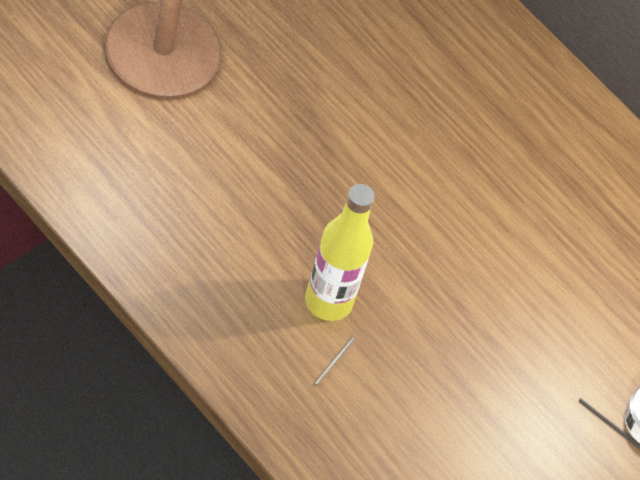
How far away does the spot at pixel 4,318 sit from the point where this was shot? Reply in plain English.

It's about 4.16 m away.

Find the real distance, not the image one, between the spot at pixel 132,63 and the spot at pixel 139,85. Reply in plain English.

They're about 0.04 m apart.

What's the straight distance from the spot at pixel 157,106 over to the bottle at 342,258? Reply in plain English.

They're about 0.39 m apart.

